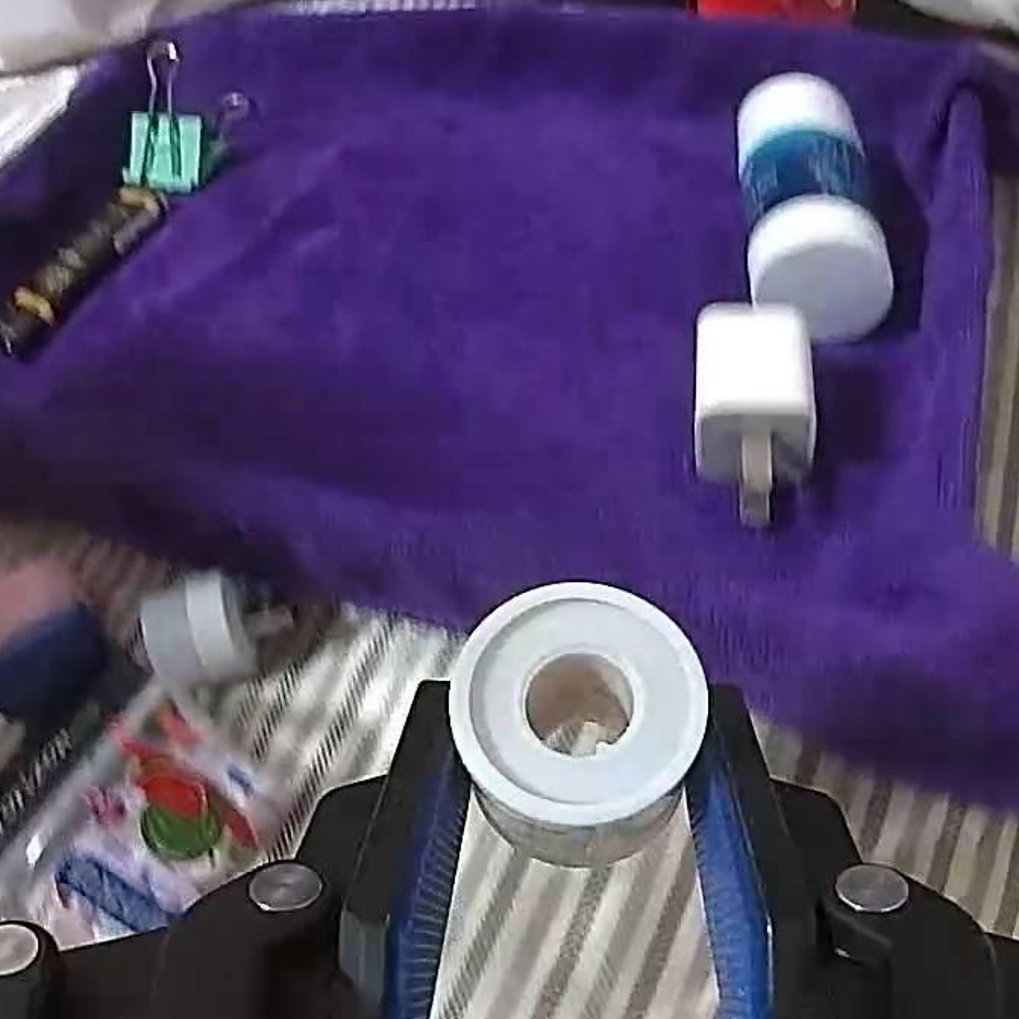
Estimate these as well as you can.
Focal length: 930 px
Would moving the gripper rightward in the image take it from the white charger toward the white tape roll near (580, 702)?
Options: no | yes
no
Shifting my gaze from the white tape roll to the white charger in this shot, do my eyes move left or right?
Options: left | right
right
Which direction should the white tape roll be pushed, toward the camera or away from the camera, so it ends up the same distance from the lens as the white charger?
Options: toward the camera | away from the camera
away from the camera
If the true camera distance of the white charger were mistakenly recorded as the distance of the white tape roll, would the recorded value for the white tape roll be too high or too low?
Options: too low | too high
too high
